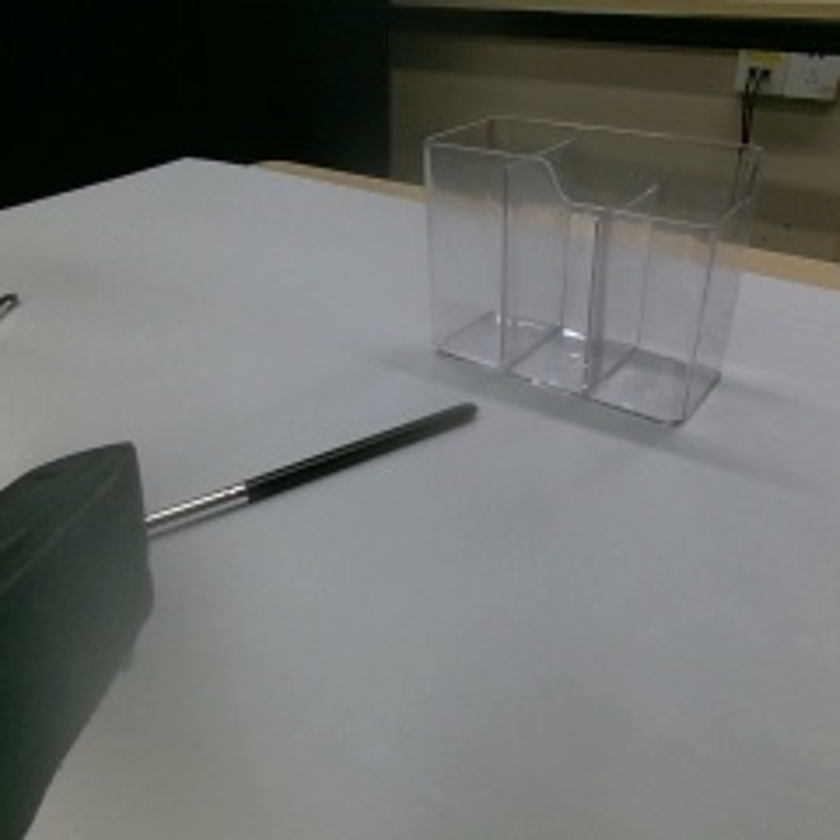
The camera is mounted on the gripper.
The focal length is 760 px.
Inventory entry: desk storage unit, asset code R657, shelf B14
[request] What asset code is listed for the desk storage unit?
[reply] R657
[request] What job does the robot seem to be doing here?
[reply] Possibly putting a pen-like stick into a holder
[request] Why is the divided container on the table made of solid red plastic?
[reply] It isn't red; the container is clear and see-through.
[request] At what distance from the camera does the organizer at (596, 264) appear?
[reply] 0.295 meters
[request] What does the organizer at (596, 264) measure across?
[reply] 0.132 meters
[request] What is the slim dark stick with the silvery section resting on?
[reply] It appears to be lying on the pale tabletop.
